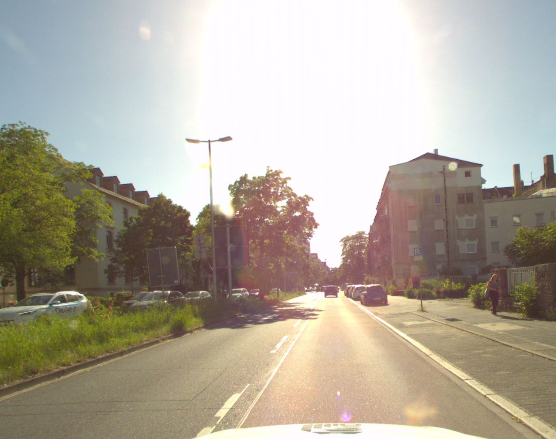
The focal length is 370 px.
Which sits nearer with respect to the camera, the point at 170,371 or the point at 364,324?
the point at 170,371

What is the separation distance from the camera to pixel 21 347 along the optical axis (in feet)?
22.3

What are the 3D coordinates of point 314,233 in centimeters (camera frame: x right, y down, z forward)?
(357, 132, 3475)

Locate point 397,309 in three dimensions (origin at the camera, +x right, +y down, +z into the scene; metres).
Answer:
(6.88, 5.02, 19.88)

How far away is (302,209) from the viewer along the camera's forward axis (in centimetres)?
3255

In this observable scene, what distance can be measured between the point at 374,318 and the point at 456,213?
42.4 m

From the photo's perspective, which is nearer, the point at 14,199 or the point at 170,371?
the point at 170,371

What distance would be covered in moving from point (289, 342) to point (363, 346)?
2101mm

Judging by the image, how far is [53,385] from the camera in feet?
20.2

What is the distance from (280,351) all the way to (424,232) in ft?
162

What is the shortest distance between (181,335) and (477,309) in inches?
504

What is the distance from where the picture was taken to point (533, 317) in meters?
11.3

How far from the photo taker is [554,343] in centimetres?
691

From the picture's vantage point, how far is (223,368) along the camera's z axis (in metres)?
6.69

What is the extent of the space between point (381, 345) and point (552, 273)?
22.4ft

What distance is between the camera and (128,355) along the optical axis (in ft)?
28.9

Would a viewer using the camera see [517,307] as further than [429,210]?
No

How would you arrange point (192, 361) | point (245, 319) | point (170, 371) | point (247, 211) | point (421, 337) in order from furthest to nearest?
1. point (247, 211)
2. point (245, 319)
3. point (421, 337)
4. point (192, 361)
5. point (170, 371)

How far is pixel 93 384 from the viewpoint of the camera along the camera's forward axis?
6095 millimetres

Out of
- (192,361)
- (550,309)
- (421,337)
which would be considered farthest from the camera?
(550,309)

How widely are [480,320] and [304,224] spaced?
2080cm

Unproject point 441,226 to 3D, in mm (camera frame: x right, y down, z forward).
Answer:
(24328, 886, 52223)

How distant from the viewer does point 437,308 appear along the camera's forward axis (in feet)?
59.6
